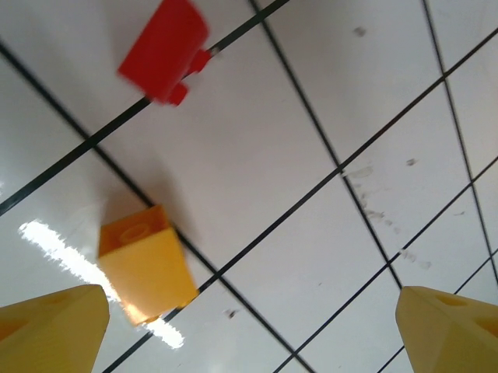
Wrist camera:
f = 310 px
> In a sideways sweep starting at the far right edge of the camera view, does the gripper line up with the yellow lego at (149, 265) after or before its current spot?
After
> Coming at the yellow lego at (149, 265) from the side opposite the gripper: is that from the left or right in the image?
Left
